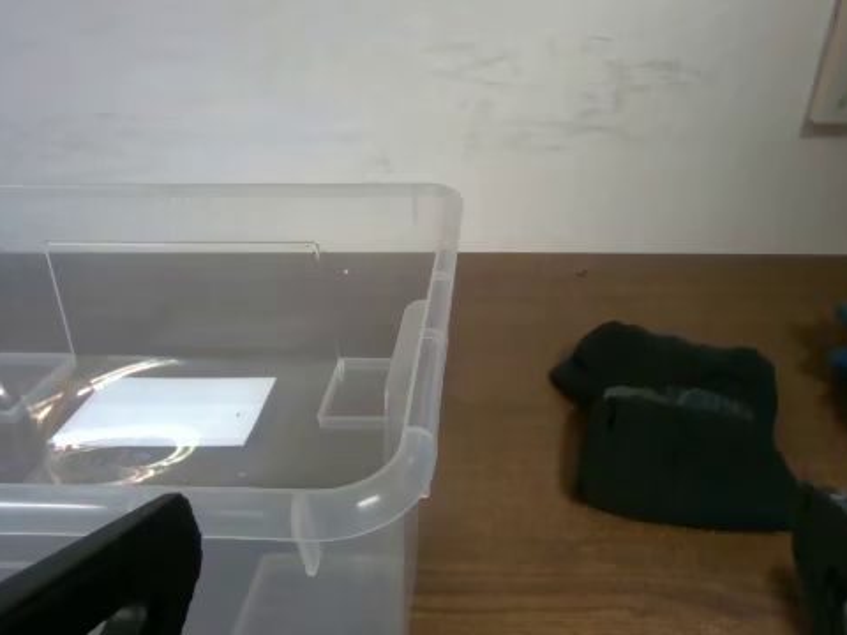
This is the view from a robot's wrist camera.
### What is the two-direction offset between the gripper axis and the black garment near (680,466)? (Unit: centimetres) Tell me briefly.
Shift 11.2 cm to the right and 13.0 cm down.

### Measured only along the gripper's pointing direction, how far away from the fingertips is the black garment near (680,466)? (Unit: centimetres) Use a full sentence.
Projected onto the approach axis, the distance from the fingertips to the black garment near (680,466) comes to 17.4 cm.

